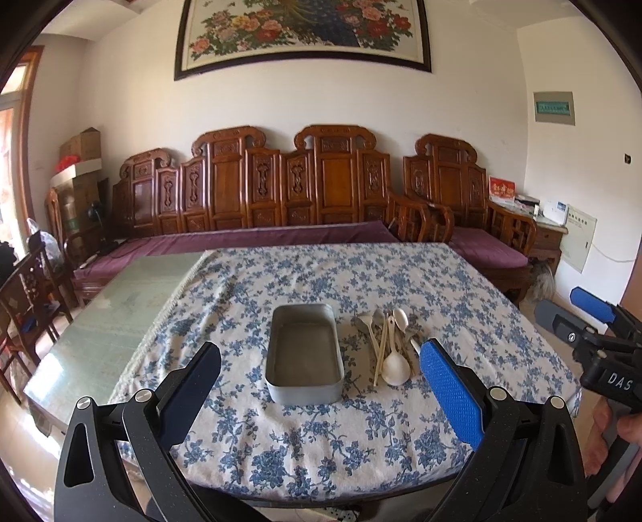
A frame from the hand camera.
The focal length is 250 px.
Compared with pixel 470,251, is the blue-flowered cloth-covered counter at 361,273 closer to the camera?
Yes

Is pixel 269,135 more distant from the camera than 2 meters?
No

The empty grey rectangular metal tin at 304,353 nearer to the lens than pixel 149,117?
Yes

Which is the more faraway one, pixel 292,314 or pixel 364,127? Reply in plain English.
Given pixel 292,314 and pixel 364,127, the farther one from the lens is pixel 364,127.

